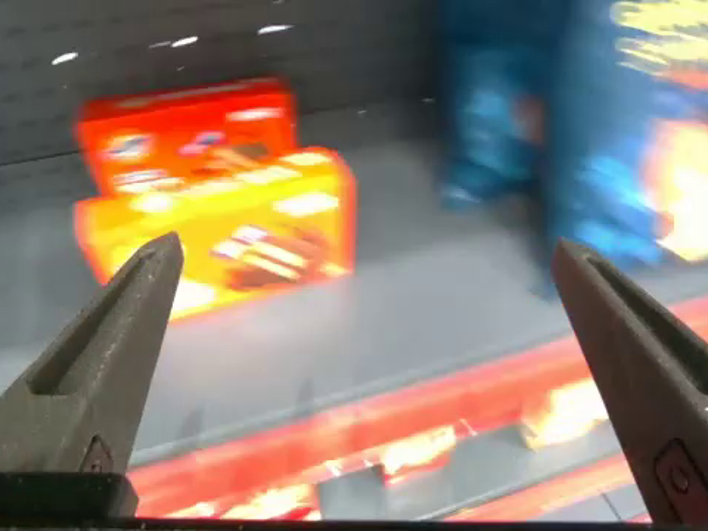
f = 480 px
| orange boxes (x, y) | (213, 214) |
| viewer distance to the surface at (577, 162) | 0.356 metres |
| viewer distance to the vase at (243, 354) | not found |
